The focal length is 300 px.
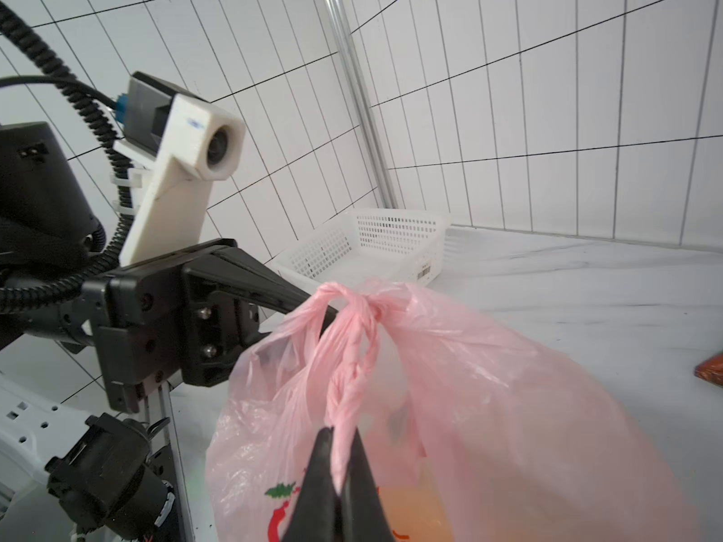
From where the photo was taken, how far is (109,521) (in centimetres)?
32.2

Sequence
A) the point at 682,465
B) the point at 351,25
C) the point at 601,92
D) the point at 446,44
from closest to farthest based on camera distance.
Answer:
the point at 682,465 → the point at 601,92 → the point at 446,44 → the point at 351,25

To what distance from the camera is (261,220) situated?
2.312 ft

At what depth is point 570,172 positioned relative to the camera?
559mm

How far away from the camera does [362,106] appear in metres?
0.81

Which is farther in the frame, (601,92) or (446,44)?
(446,44)

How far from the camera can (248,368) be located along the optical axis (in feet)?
0.48

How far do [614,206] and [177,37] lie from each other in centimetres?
82.1

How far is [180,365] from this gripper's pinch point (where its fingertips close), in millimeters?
105

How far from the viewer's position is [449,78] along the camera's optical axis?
633 mm

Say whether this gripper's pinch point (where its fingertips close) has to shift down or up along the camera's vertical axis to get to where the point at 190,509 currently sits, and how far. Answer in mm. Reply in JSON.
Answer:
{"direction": "down", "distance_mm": 234}

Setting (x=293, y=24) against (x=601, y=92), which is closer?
(x=601, y=92)

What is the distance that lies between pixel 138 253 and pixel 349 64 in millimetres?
793

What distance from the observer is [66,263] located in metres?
0.16

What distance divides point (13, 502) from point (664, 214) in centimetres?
113.2

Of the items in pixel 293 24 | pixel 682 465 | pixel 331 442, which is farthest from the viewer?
pixel 293 24

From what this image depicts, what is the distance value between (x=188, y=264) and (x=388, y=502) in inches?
5.50

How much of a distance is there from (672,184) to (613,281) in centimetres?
15.7

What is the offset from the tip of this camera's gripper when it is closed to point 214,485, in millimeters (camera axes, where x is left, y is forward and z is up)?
(68, 54, -52)

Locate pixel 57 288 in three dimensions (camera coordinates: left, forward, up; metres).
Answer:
(0.147, 0.134, -0.008)

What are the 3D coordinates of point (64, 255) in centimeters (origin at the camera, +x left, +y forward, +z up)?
(16.6, 15.6, 0.8)

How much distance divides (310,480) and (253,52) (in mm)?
774

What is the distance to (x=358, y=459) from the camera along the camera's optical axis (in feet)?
0.25

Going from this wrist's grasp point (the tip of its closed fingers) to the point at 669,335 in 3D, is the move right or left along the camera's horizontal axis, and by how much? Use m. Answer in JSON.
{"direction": "right", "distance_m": 0.355}

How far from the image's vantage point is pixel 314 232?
746 millimetres

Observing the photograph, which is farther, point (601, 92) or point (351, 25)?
point (351, 25)

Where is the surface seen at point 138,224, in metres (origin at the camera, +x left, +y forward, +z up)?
(0.109, 0.138, 0.021)
